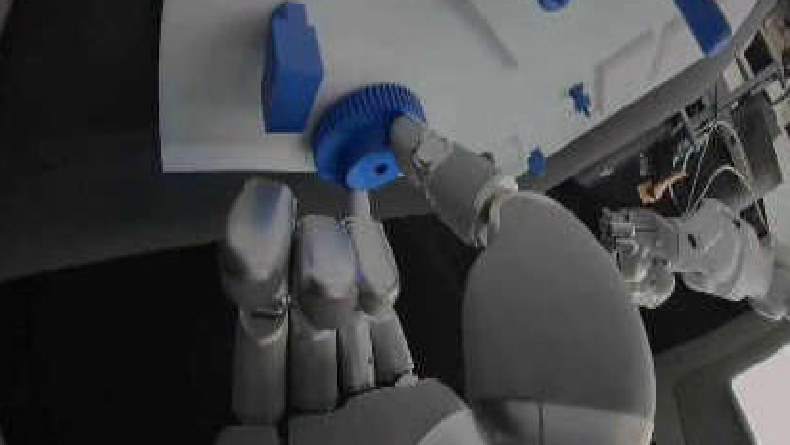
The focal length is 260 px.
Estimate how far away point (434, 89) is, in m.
0.128
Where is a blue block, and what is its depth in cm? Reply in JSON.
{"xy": [292, 66], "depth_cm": 5.7}
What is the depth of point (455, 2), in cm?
8.3
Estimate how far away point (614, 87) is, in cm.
18.1
